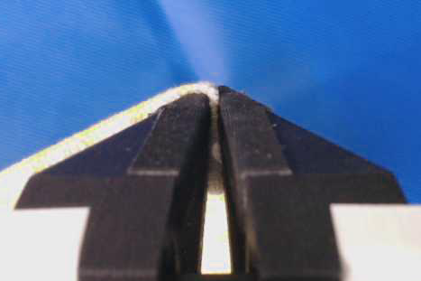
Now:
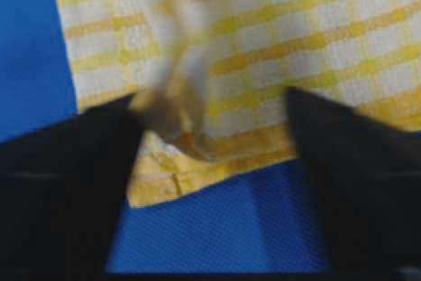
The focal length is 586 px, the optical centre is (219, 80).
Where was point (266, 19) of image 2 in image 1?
out of view
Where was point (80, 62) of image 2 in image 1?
out of view
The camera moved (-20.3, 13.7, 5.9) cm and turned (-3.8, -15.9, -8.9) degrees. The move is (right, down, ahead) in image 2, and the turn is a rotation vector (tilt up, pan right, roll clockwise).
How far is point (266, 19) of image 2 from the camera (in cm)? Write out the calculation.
Same point in image 1: out of view, so can't triangulate
Depth ≈ 18.5 cm
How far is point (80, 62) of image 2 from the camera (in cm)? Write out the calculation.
Same point in image 1: out of view, so can't triangulate
Depth ≈ 20.1 cm
